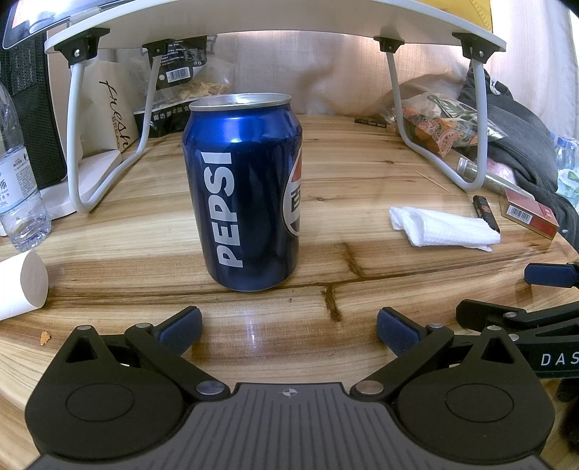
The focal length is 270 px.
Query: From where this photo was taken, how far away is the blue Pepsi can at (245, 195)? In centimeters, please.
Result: 12.9 centimeters
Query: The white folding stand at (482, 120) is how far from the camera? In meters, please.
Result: 0.219 meters
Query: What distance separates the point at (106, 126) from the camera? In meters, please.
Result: 0.376 meters
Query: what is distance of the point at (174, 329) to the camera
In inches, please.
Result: 4.2 inches
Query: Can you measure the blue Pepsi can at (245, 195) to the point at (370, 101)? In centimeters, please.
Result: 62.7 centimeters
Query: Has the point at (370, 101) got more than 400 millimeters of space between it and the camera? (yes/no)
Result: yes
